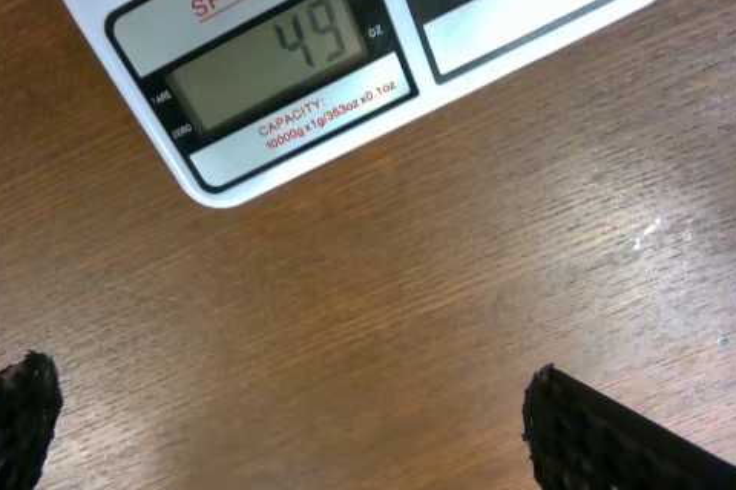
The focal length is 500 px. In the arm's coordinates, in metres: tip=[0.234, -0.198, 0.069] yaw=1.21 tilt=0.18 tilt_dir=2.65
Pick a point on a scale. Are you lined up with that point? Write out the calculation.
Scale: at (281, 45)
Going straight down, the gripper lands at: (295, 249)
Gap right in the picture ≈ -0.004 m
Gap up in the picture ≈ 0.066 m
Picture right, in the arm's axes = (cos(yaw), sin(yaw)) = (cos(1.21), sin(1.21)) = (0.353, 0.936)
Picture up, in the arm's axes = (-sin(yaw), cos(yaw)) = (-0.936, 0.353)
Move = gap right × picture right + gap up × picture up = -0.004 × (0.353, 0.936) + 0.066 × (-0.936, 0.353) = (-0.063, 0.020) m
Goal = tip + move = (0.234, -0.198) + (-0.063, 0.020) = (0.171, -0.178) m
Length of the move = √((-0.063)² + 0.020²) = 0.066 m
Lined up (within 0.02 m)? 0.066 ≥ 0.02, so no
